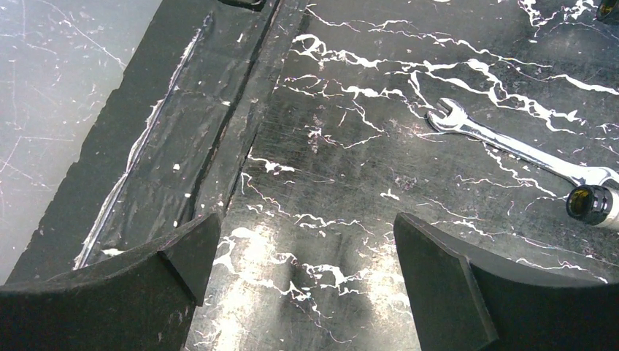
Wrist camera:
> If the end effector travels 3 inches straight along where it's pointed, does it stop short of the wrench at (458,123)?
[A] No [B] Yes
B
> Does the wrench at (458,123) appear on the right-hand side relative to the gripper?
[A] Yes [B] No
A
